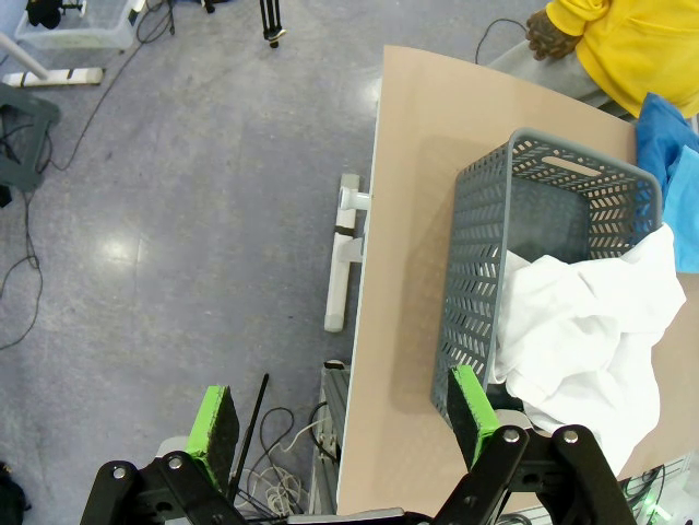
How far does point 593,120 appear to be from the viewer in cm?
46.0

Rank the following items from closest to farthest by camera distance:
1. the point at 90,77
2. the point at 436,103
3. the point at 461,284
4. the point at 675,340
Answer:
the point at 461,284 < the point at 436,103 < the point at 675,340 < the point at 90,77

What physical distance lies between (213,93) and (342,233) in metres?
0.660

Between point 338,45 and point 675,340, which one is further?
point 338,45

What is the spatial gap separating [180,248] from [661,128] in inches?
51.03

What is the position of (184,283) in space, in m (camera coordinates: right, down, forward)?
(-0.543, 0.058, 1.224)

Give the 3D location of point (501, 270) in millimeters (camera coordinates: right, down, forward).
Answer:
(123, 4, 303)

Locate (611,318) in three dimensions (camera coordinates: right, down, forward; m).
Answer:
(0.254, 0.051, 0.322)

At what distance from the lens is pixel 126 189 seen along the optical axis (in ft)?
3.873

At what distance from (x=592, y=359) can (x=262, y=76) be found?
129.2cm

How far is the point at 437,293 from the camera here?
1.411 ft

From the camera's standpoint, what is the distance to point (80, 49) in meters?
1.117

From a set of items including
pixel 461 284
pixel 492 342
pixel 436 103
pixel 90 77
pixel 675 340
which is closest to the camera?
pixel 492 342

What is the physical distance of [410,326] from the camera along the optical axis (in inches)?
16.80

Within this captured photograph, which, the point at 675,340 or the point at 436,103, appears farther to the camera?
the point at 675,340

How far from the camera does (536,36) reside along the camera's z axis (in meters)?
0.592

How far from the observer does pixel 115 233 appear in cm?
118.0

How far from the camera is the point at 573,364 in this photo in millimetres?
333

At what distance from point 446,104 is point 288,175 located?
2.957 ft

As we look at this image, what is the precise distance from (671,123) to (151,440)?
1680 mm

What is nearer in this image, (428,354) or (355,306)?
(428,354)

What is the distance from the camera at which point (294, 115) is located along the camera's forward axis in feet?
4.126

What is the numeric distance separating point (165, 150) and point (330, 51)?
0.670 m
